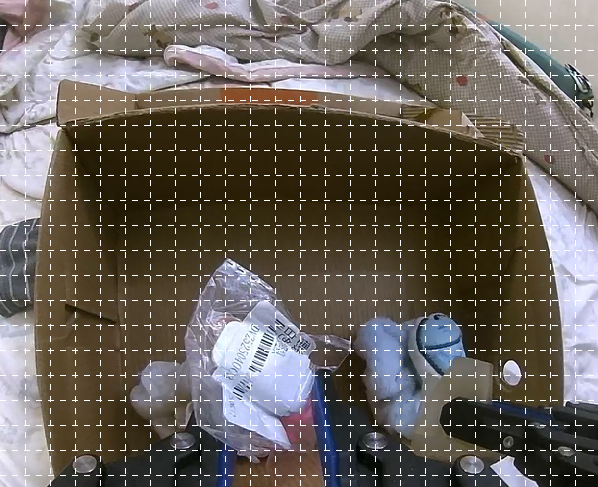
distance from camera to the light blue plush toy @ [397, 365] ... 18.9 centimetres.
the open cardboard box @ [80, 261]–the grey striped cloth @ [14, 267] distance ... 14.4 centimetres.
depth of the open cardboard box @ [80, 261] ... 13.9 centimetres.
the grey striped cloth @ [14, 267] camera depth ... 19.9 centimetres.
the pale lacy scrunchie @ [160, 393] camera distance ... 15.4 centimetres.
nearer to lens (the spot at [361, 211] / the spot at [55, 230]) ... The spot at [55, 230].
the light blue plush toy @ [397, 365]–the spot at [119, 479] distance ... 17.3 centimetres.
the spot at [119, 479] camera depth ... 5.6 centimetres.
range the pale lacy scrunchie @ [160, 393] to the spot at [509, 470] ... 28.5 centimetres.
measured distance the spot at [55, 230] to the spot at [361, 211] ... 21.2 centimetres.
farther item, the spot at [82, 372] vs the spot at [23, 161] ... The spot at [23, 161].
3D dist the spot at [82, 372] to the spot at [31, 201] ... 27.2 centimetres.
